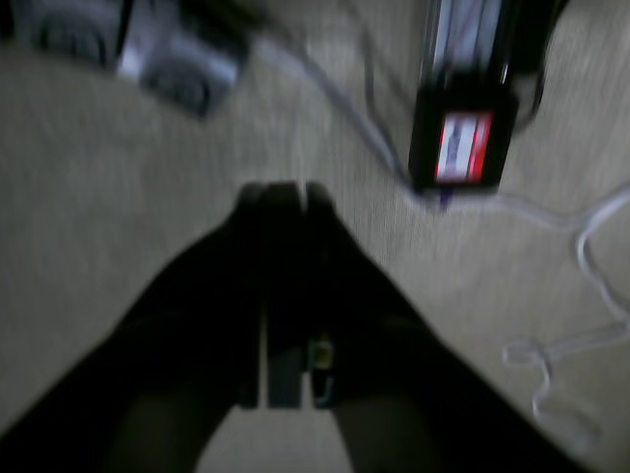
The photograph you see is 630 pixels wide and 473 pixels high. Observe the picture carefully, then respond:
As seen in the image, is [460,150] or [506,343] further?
[506,343]

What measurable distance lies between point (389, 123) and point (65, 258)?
0.500m

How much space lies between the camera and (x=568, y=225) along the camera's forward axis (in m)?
0.771

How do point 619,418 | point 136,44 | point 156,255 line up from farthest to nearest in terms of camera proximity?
point 619,418 → point 156,255 → point 136,44

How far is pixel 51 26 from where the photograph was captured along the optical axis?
1.698 ft

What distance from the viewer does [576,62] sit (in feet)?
2.044

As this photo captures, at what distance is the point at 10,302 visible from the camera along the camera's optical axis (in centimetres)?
79.9

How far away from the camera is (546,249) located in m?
0.798

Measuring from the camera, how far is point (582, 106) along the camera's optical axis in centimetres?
65.8

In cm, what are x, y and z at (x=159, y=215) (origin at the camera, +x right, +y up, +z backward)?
(-21.5, 2.9, -71.0)

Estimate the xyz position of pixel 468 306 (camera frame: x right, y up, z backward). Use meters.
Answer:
(0.244, -0.112, -0.869)

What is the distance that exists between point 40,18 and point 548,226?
0.697 m

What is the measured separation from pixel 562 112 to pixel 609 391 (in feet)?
2.048

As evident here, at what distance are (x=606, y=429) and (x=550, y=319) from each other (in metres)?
0.391

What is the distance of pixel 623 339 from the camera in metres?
0.933

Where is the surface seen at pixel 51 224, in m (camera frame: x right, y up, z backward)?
(-0.370, 0.017, -0.709)

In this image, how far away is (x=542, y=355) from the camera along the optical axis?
957 millimetres

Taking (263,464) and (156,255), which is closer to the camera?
(156,255)

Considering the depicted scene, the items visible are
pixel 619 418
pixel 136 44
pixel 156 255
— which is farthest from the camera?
pixel 619 418

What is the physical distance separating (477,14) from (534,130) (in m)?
0.228

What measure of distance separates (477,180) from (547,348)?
48.3 centimetres

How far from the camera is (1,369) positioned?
2.953 ft

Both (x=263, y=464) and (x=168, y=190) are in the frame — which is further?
(x=263, y=464)
